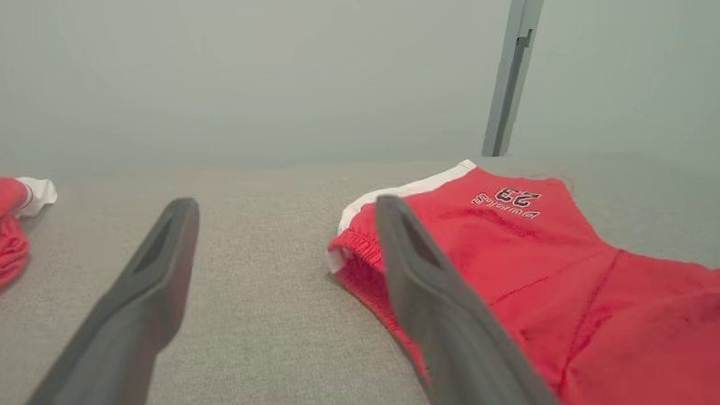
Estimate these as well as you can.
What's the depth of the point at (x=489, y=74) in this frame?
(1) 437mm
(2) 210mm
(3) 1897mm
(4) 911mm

(4)

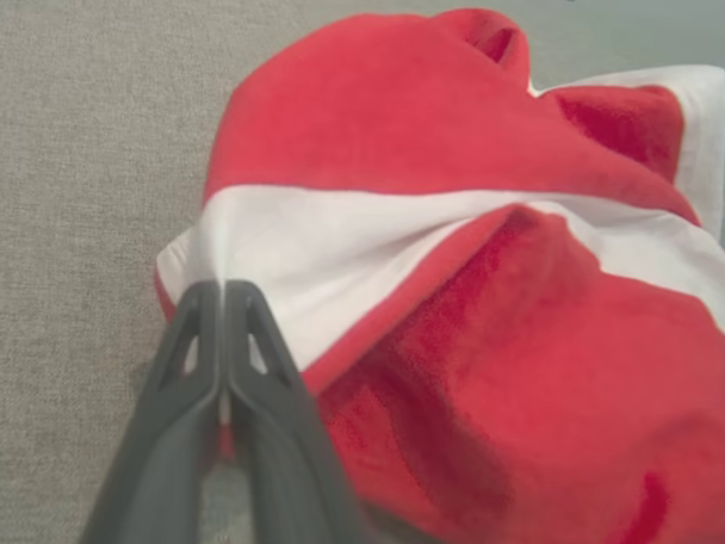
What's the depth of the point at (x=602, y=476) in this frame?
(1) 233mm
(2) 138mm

(2)

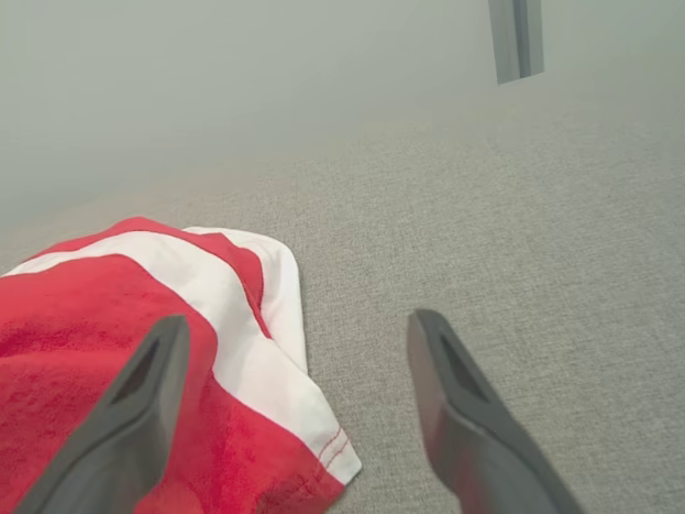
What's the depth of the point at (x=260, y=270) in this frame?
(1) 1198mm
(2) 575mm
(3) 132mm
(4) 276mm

(4)

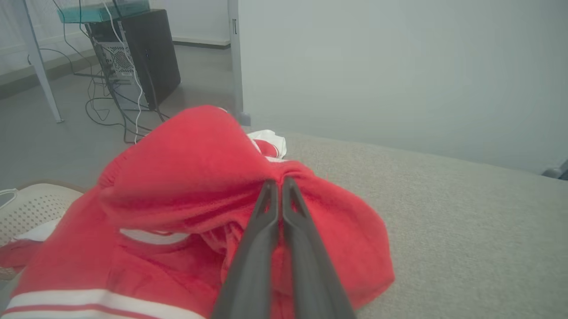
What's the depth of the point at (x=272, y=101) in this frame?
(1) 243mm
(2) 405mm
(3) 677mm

(3)

